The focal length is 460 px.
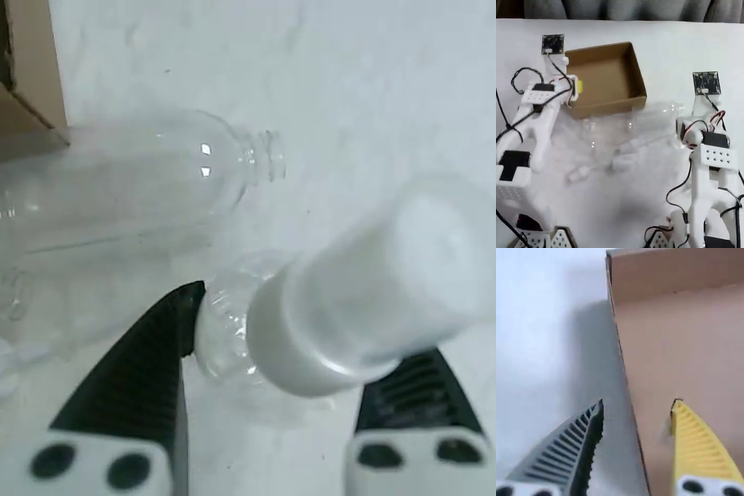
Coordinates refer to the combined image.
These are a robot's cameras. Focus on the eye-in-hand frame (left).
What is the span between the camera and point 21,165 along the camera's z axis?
0.20 m

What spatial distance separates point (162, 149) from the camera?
0.21 m

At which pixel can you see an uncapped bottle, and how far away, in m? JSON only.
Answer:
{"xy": [155, 176], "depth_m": 0.204}

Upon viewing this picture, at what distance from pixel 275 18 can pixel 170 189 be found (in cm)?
9.4

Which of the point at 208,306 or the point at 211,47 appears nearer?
the point at 208,306

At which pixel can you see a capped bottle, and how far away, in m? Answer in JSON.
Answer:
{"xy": [223, 330], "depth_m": 0.121}

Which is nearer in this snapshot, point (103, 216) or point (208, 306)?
point (208, 306)

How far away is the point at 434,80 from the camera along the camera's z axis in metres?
0.21

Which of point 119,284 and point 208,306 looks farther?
point 119,284

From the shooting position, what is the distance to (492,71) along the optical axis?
0.686ft

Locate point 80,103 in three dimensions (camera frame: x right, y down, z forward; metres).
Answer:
(-0.072, -0.063, 0.210)

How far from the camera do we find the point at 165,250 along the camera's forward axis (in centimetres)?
19.9

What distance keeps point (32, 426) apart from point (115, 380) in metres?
0.11

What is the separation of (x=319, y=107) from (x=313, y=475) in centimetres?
15.5

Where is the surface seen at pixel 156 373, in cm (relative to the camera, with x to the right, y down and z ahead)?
(-2.0, 2.7, 10.2)

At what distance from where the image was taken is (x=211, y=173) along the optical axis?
204 millimetres

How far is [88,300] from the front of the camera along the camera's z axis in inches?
7.70

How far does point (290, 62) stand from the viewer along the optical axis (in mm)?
212

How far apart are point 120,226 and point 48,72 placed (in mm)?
66
